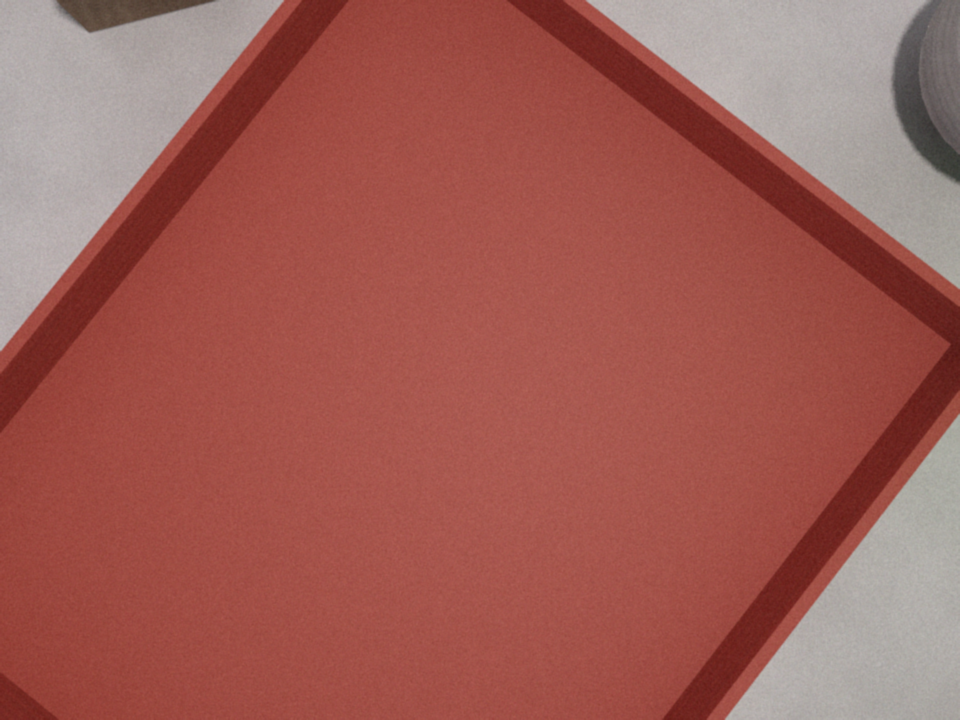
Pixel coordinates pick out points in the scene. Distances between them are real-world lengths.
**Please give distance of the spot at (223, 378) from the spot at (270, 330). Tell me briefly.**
About 0.7 inches apart.

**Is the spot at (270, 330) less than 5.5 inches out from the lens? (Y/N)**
N

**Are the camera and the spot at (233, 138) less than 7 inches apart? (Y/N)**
N

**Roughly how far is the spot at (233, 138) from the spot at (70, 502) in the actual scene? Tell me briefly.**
Straight line: 4.0 inches.

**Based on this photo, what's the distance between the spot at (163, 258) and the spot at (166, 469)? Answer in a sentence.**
That's roughly 2.1 inches.

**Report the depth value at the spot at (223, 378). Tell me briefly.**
11.1 inches from the camera.

